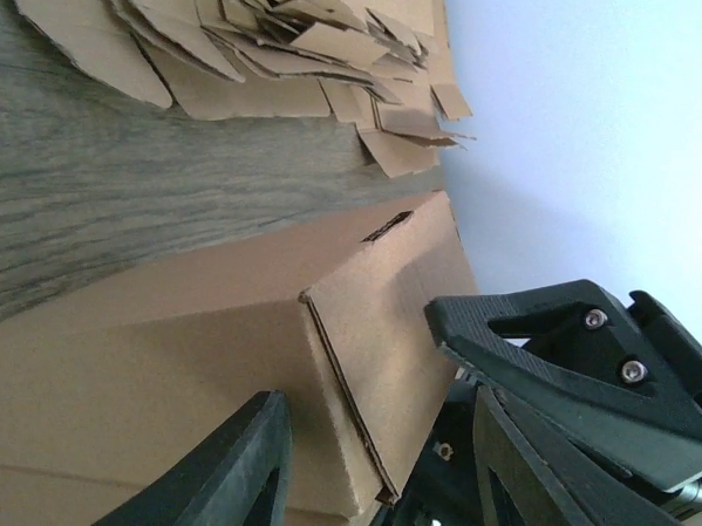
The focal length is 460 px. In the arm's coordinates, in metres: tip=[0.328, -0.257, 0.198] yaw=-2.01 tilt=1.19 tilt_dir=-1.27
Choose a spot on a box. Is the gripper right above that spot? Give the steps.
Box: at (123, 370)
Going straight down, the gripper lands at: (358, 414)
Offset right in the image ≈ -0.013 m
Offset up in the image ≈ 0.009 m
Image right, in the arm's axes = (cos(yaw), sin(yaw)) = (cos(-2.01), sin(-2.01)) = (-0.425, -0.905)
Image up, in the arm's axes = (-sin(yaw), cos(yaw)) = (0.905, -0.425)
Move = offset right · image right + offset up · image up = -0.013 · (-0.425, -0.905) + 0.009 · (0.905, -0.425) = (0.014, 0.008) m
New position = tip + move = (0.328, -0.257) + (0.014, 0.008) = (0.342, -0.249) m
Distance to move = √(0.014² + 0.008²) = 0.016 m
Lined up (within 0.02 m)? 0.016 < 0.02, so yes
